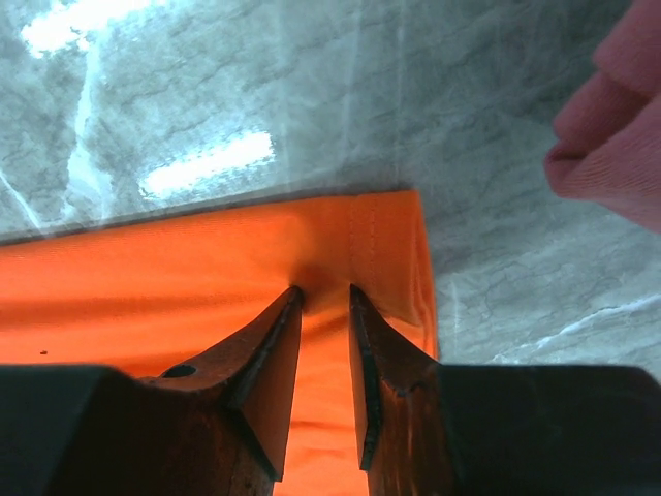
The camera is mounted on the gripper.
Give the straight-line distance between the orange cloth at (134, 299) and the tool tip. (Unit: cm)
~7.3 centimeters
